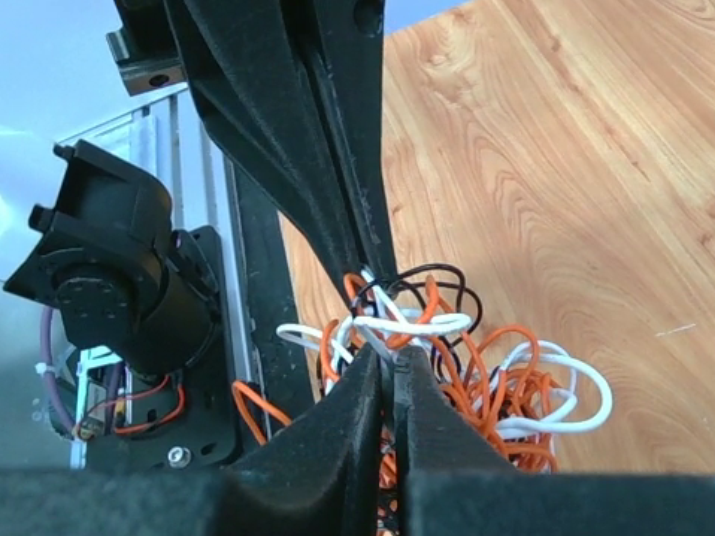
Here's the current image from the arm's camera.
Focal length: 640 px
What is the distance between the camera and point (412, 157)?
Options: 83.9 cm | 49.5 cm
49.5 cm

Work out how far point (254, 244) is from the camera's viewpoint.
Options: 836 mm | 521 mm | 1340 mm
521 mm

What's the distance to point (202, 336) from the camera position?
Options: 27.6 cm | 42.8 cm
42.8 cm

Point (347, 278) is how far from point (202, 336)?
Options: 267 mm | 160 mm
267 mm

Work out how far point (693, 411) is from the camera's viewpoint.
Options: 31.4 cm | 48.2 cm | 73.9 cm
31.4 cm

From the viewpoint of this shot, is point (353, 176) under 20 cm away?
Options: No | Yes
Yes

